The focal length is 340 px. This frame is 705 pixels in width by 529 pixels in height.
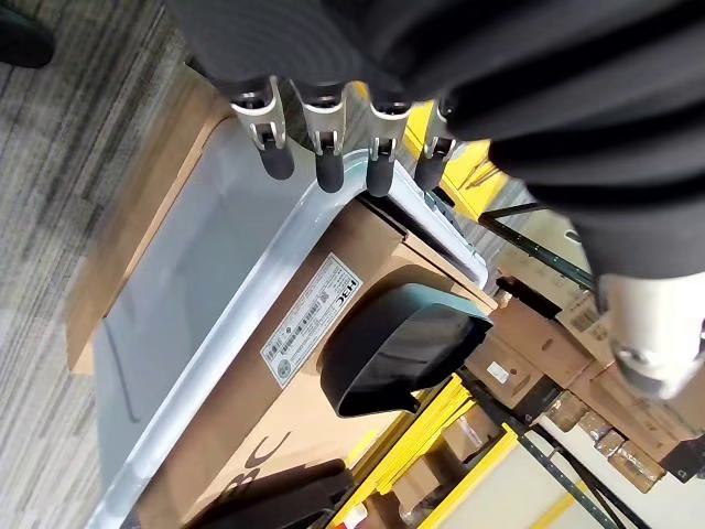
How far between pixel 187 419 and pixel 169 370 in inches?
2.35

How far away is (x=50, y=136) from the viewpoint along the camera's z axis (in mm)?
522

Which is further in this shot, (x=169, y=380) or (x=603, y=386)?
(x=603, y=386)

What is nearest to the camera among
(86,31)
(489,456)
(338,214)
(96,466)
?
(338,214)

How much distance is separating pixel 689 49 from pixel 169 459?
45.4 centimetres

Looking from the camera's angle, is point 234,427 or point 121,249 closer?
point 234,427

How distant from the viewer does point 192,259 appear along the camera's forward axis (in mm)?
429

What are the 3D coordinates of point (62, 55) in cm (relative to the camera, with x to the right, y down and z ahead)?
(-42.2, -32.4, 47.7)

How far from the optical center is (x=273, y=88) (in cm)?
10.4

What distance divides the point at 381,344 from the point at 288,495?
294 mm

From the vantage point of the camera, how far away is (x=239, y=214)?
0.39 m

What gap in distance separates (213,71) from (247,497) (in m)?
0.46

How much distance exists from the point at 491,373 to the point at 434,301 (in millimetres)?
1688

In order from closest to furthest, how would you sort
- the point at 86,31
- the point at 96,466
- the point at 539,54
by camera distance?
the point at 539,54 → the point at 86,31 → the point at 96,466

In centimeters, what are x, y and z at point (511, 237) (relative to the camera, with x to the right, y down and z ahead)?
(39.6, -12.1, 88.3)

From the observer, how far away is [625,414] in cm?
133.9

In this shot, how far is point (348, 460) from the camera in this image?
54.2cm

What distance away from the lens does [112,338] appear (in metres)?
0.51

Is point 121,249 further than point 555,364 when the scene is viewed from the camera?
No

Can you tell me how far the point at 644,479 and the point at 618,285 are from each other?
5.565 feet

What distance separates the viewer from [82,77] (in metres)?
0.50

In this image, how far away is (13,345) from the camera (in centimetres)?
67.3

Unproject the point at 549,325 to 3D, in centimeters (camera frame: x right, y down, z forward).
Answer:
(94.7, 20.9, 169.7)
